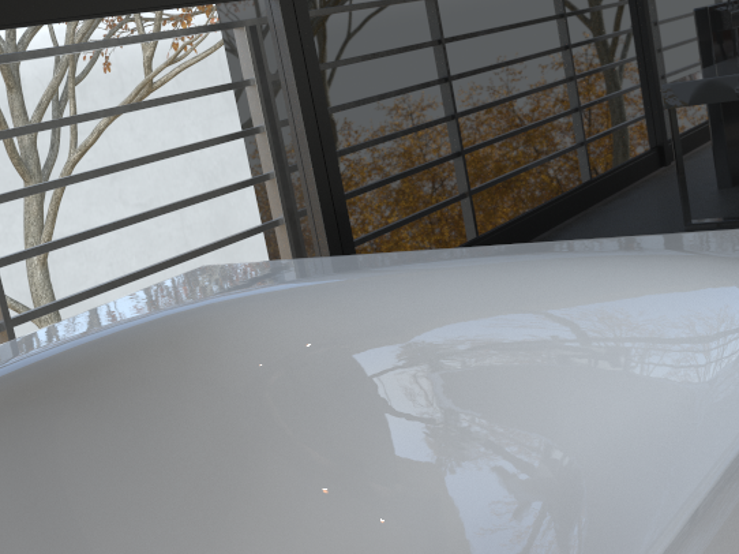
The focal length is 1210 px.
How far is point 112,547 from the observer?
5.22 feet

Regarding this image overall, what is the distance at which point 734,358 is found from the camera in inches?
51.8

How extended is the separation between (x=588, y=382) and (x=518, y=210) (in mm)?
1604

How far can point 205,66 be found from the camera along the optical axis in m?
4.98

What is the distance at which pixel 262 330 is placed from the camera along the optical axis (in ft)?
5.78

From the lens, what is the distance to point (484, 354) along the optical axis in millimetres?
1630

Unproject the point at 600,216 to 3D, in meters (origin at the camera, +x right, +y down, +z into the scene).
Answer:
(0.57, -0.15, 2.98)

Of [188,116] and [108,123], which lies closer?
[188,116]

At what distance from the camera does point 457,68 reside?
3091mm

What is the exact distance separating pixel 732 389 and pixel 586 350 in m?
0.26

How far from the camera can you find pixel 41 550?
1.53 m

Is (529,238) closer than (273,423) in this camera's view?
No

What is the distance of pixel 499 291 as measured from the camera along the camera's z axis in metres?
1.64

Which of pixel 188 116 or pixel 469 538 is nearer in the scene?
pixel 469 538

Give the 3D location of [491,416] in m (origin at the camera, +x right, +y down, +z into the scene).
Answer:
(0.17, 0.19, 1.63)

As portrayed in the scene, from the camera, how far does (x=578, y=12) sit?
287 cm

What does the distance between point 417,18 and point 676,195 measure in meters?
0.81

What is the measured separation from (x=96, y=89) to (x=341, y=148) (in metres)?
1.53

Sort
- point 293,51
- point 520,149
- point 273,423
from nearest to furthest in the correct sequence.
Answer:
point 273,423
point 520,149
point 293,51

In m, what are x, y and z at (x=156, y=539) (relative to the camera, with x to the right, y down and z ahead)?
(-0.28, 0.35, 1.63)

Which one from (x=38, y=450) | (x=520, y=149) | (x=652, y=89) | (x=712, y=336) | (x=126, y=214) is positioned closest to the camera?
(x=712, y=336)

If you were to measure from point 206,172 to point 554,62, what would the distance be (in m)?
2.22

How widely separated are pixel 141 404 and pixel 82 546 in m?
0.21
